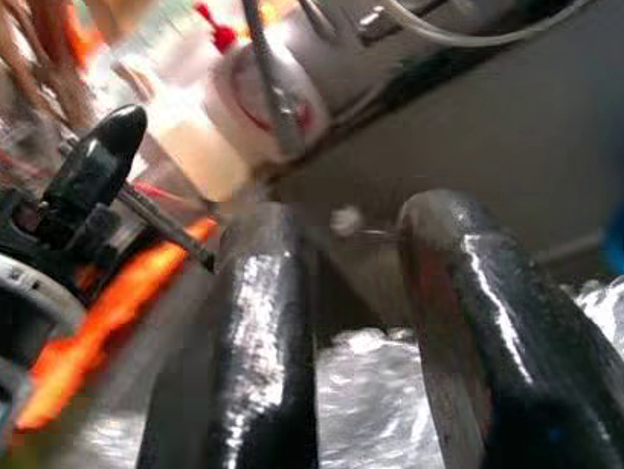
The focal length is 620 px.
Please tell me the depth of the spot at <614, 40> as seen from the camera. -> 0.473 m
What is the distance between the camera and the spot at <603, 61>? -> 0.485 m
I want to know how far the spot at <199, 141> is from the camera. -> 0.723 m
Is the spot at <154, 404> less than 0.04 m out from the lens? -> nope
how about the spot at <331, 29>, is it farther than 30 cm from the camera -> yep
